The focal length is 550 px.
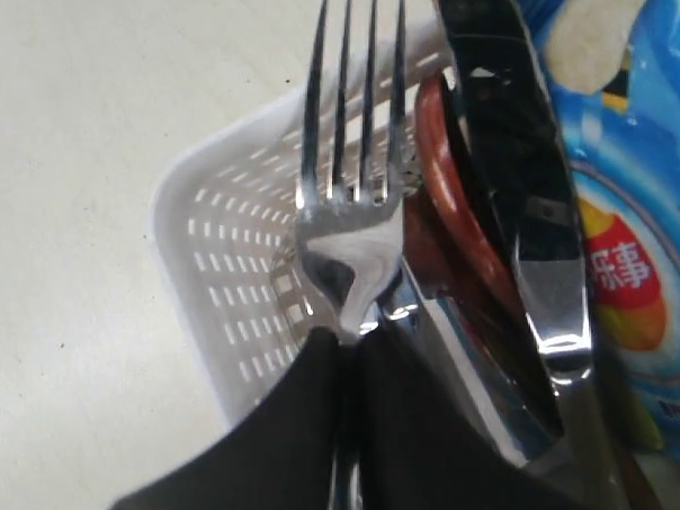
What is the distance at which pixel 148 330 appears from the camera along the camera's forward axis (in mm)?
230

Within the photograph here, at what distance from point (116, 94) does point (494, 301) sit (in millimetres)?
182

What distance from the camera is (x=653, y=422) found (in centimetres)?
13.9

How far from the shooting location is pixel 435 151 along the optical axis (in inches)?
5.01

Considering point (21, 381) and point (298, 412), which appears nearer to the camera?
point (298, 412)

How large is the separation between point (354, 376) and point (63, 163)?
19.3 centimetres

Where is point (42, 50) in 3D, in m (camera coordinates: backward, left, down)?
(-0.244, 0.133, -0.091)

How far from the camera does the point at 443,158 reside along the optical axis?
126mm

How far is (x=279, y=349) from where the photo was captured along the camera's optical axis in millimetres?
164

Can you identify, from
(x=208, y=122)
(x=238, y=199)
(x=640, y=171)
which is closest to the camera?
(x=640, y=171)

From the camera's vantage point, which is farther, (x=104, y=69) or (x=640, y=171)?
(x=104, y=69)

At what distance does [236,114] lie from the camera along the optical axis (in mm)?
223

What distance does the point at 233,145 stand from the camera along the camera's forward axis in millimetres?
136

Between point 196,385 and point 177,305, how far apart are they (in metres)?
0.10

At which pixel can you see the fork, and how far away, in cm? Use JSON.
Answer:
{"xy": [352, 247], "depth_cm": 12.3}

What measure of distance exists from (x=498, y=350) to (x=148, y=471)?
0.16 meters

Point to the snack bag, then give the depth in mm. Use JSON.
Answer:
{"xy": [628, 265], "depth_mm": 117}

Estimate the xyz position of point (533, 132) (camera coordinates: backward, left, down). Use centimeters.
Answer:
(-11.6, -4.0, -2.6)

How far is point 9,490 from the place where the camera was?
0.24 m

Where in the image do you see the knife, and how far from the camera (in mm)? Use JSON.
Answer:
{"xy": [504, 185], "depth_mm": 120}
